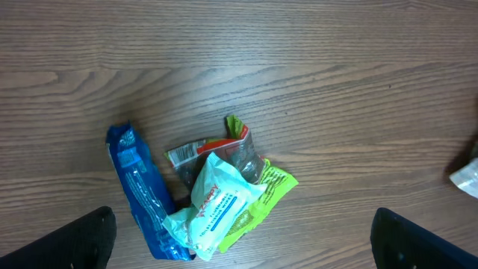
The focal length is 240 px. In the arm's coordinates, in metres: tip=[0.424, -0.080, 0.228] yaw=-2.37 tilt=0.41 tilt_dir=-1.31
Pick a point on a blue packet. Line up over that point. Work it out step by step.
Blue packet: at (151, 205)
Where the gripper would land: (204, 146)
Gap right in the picture ~ -0.062 m
Gap up in the picture ~ -0.069 m
Picture right, in the arm's axes = (cos(yaw), sin(yaw)) = (cos(-2.37), sin(-2.37)) = (-0.717, -0.697)
Picture up, in the arm's axes = (-sin(yaw), cos(yaw)) = (0.697, -0.717)
Move = gap right * picture right + gap up * picture up = -0.062 * (-0.717, -0.697) + (-0.069) * (0.697, -0.717) = (-0.004, 0.093) m
Target = tip + move = (0.424, -0.080) + (-0.004, 0.093) = (0.420, 0.013) m
Length of the move = sqrt((-0.004)**2 + 0.093**2) = 0.093 m
Lined up before the move (within 0.02 m)? 0.093 >= 0.02, so no
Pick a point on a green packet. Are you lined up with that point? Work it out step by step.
Green packet: at (279, 180)
Where the gripper would land: (204, 146)
Gap right in the picture ~ 0.103 m
Gap up in the picture ~ -0.052 m
Picture right, in the arm's axes = (cos(yaw), sin(yaw)) = (cos(-2.37), sin(-2.37)) = (-0.717, -0.697)
Picture up, in the arm's axes = (-sin(yaw), cos(yaw)) = (0.697, -0.717)
Move = gap right * picture right + gap up * picture up = 0.103 * (-0.717, -0.697) + (-0.052) * (0.697, -0.717) = (-0.110, -0.035) m
Target = tip + move = (0.424, -0.080) + (-0.110, -0.035) = (0.314, -0.115) m
Length of the move = sqrt((-0.110)**2 + (-0.035)**2) = 0.115 m
Lined up (within 0.02 m)? 0.115 >= 0.02, so no
